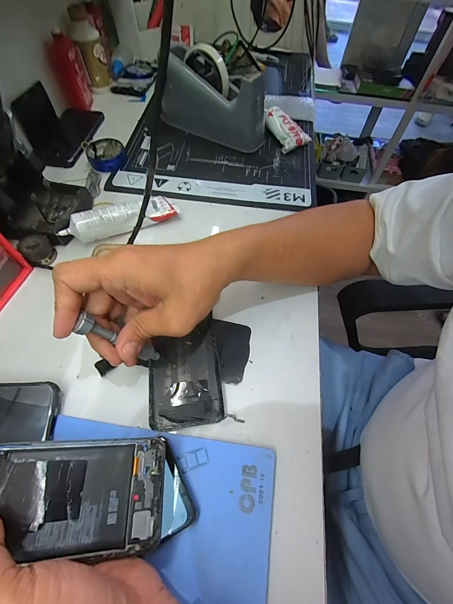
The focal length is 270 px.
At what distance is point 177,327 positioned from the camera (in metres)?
0.216

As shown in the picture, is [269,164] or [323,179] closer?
[269,164]

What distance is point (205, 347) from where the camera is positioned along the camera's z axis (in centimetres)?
29.9

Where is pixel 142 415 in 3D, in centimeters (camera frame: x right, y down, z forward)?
(-8.6, 11.7, 27.6)

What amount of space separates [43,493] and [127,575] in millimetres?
75

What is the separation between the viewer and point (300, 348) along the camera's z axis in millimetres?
314

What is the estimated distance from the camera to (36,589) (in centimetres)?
12.5

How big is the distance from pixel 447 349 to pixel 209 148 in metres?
0.485

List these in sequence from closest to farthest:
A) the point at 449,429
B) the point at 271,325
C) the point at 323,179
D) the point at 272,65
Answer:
the point at 449,429, the point at 271,325, the point at 272,65, the point at 323,179

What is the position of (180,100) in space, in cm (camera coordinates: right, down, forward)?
(-8.1, -35.9, 51.1)

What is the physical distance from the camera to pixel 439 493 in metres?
0.230

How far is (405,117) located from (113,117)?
102.3 cm

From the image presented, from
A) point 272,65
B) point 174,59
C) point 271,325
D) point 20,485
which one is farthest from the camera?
point 272,65

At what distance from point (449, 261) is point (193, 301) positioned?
24.0 cm

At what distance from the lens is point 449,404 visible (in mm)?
226

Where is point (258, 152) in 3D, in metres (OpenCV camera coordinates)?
(0.058, -0.267, 0.504)

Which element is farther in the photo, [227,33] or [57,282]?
[227,33]

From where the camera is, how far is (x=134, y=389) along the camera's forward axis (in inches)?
11.39

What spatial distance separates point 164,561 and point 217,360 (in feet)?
0.561

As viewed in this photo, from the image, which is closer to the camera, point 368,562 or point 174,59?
point 368,562

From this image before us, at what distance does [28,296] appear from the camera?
13.62 inches

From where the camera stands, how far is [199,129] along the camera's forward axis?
1.751 feet

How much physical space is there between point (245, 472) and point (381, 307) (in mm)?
377
